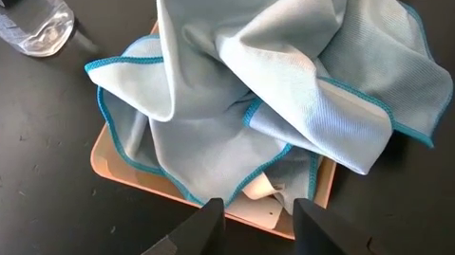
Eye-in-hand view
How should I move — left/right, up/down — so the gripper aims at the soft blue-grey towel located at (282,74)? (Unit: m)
For the TCP to aim directly at the soft blue-grey towel, the required in-plane correction is 0.019 m right and 0.040 m up.
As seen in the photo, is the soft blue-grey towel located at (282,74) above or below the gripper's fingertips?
The soft blue-grey towel located at (282,74) appears above the gripper's fingertips in the photo.
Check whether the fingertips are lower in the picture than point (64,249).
No.
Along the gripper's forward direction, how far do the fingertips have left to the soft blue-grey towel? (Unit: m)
Along the tool axis, the soft blue-grey towel sits beyond the tool tip by 0.086 m.
